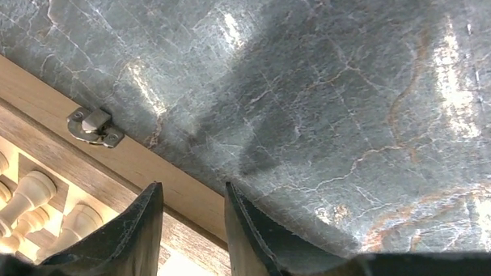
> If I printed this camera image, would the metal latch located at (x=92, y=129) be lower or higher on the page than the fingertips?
higher
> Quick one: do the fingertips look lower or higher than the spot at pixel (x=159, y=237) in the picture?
higher
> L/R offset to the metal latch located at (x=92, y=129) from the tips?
left: 0.044 metres
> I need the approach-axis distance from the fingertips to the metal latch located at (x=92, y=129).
0.024 metres
